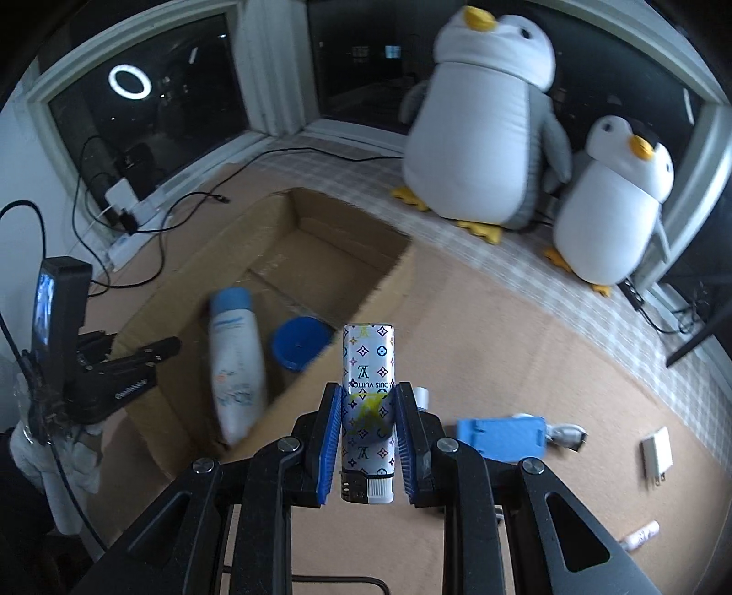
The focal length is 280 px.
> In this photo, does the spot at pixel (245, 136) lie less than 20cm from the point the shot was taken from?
No
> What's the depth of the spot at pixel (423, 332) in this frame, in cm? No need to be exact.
About 25cm
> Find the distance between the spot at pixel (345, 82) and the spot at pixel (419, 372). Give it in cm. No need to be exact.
About 57cm
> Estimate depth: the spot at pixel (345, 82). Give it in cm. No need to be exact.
About 43cm
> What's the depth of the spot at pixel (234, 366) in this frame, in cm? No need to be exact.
About 20cm
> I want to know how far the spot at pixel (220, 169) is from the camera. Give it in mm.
About 436mm
